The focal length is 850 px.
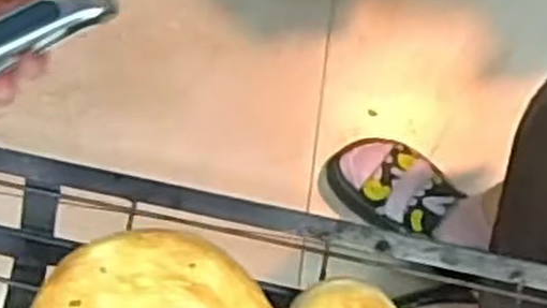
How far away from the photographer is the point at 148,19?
1.159 meters

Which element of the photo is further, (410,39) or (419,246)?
(410,39)

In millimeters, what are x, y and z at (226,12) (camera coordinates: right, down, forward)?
(-65, -195, 1188)

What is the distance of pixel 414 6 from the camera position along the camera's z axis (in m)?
1.225

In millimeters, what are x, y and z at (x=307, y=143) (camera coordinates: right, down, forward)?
(43, -14, 1160)

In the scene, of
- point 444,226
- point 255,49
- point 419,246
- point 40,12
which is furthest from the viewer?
point 255,49

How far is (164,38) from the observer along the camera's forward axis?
116.2 centimetres

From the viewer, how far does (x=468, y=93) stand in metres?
1.197

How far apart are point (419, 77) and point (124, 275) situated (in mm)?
886

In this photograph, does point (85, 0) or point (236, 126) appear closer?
point (85, 0)

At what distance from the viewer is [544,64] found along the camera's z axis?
1206 mm

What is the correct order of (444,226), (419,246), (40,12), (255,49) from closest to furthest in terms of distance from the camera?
(40,12) < (419,246) < (444,226) < (255,49)

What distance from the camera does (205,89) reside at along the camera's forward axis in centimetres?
115.8

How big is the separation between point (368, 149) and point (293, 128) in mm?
110

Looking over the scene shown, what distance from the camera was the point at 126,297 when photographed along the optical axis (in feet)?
1.196

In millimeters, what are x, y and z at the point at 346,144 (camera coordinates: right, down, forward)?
(95, -12, 1158)

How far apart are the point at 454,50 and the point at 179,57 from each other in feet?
1.219

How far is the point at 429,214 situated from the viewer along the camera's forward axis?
1072 millimetres

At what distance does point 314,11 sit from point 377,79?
0.128 metres

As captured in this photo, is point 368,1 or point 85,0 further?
point 368,1

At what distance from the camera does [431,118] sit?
1186 millimetres

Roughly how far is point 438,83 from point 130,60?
41.6 centimetres

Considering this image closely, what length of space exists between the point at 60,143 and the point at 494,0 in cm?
62.1
